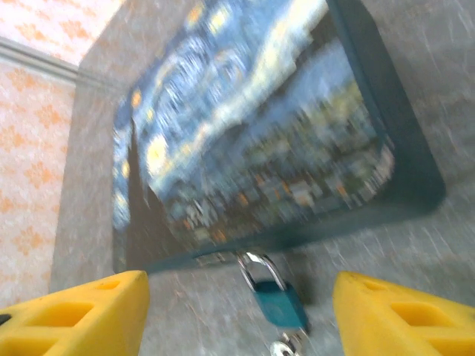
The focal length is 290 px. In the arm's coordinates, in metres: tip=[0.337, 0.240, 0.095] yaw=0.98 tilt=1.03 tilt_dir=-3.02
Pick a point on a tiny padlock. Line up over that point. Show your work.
Tiny padlock: pixel (277, 300)
Spot straight below the gripper: (357, 272)
Gap right in the picture ≈ -0.030 m
Gap up in the picture ≈ -0.014 m
Picture right, in the arm's axes = (cos(yaw), sin(yaw)) = (cos(0.98), sin(0.98)) = (0.557, 0.830)
Picture up, in the arm's axes = (-sin(yaw), cos(yaw)) = (-0.830, 0.557)
Move = gap right × picture right + gap up × picture up = -0.030 × (0.557, 0.830) + (-0.014) × (-0.830, 0.557) = (-0.005, -0.033) m
New position = tip + move = (0.337, 0.240) + (-0.005, -0.033) = (0.332, 0.207) m
Distance to move = √((-0.005)² + (-0.033)²) = 0.033 m
Lined up before moving (within 0.02 m)? 0.033 ≥ 0.02, so no
